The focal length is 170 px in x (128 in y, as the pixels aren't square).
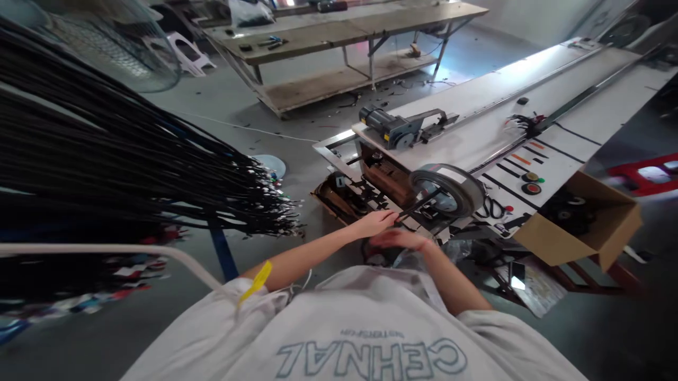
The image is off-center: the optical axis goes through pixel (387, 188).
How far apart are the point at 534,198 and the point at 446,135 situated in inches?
18.40

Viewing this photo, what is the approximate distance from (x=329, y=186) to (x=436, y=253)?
34.03 inches

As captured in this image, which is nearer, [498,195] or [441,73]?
[498,195]

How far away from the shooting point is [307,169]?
1.53 metres

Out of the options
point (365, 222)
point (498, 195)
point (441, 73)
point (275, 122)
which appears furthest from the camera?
point (441, 73)

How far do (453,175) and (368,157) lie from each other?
1.833 ft

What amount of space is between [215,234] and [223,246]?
0.08 meters

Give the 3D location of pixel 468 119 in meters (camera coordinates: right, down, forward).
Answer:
(0.374, -0.421, 0.774)

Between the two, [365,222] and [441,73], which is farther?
[441,73]

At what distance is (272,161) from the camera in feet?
5.06

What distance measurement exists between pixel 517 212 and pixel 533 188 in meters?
0.15

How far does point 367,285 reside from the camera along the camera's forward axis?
15.21 inches

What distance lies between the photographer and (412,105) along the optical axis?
0.90 metres

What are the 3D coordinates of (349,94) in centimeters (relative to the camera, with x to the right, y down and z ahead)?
(-47.7, -156.9, 211.1)

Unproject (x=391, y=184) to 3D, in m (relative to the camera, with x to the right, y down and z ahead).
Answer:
(0.023, -0.026, 0.843)

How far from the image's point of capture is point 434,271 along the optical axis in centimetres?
36.2

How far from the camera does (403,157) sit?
653 millimetres

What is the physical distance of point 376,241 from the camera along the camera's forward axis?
1.478ft

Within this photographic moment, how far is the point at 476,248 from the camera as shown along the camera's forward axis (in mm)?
1281

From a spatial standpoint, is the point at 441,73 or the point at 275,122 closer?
the point at 275,122

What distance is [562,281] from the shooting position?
1025 millimetres

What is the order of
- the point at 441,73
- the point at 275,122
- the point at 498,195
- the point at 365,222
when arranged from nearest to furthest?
the point at 365,222, the point at 498,195, the point at 275,122, the point at 441,73

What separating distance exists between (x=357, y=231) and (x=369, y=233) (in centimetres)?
2.5
